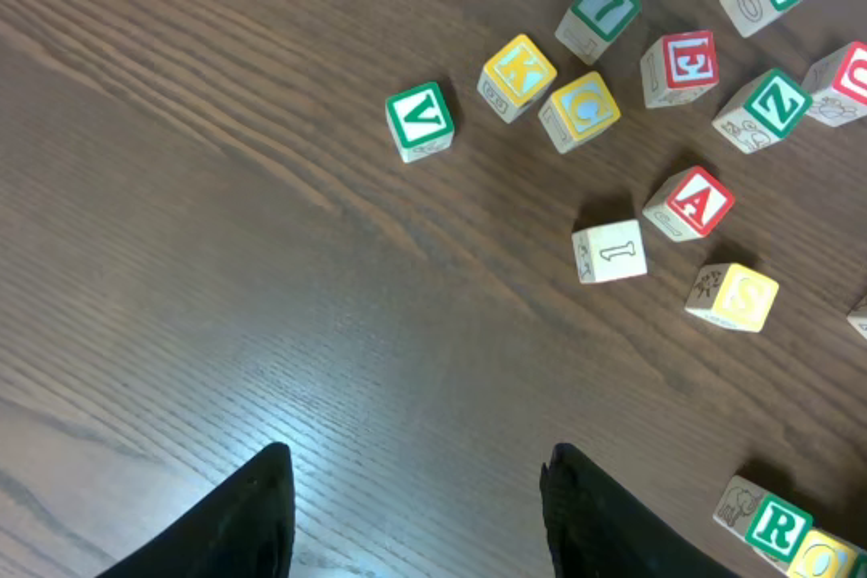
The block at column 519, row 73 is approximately 4 centimeters in width.
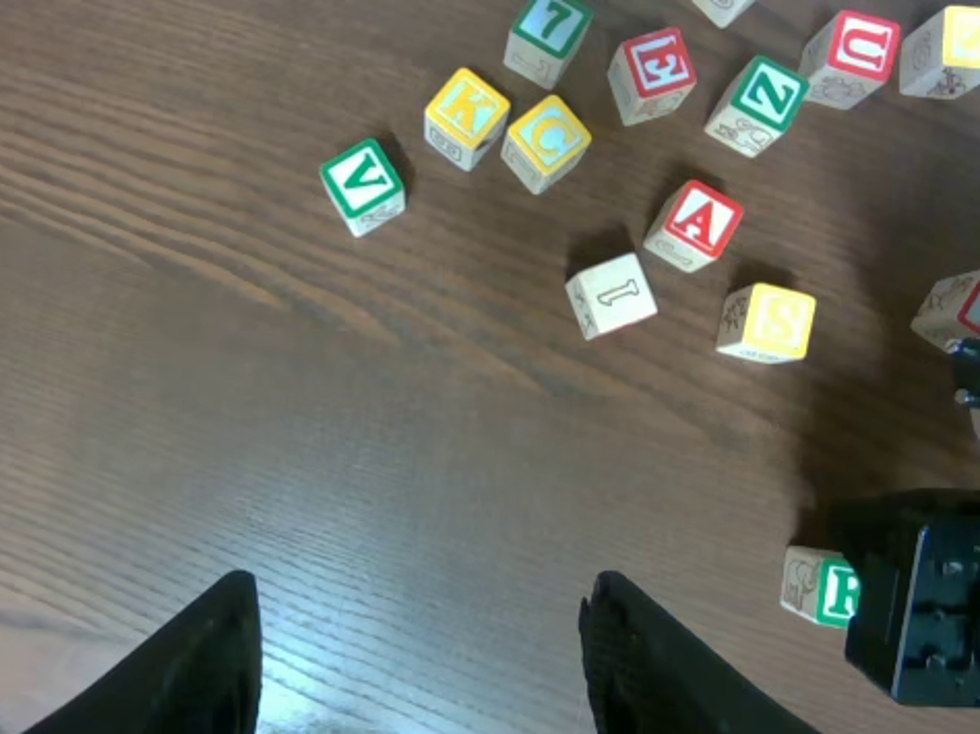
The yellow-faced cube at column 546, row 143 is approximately 4 centimeters in width.
